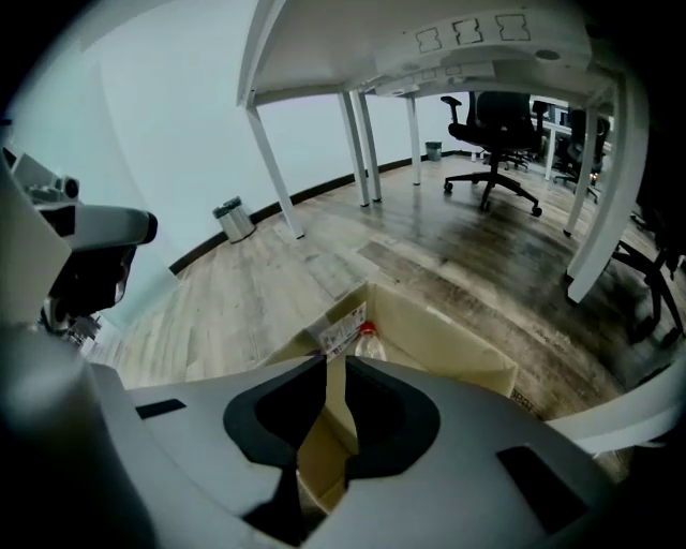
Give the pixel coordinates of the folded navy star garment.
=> No folded navy star garment in view, so I can't say.
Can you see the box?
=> yes
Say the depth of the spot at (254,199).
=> The estimated depth of the spot at (254,199) from the camera is 124.3 centimeters.
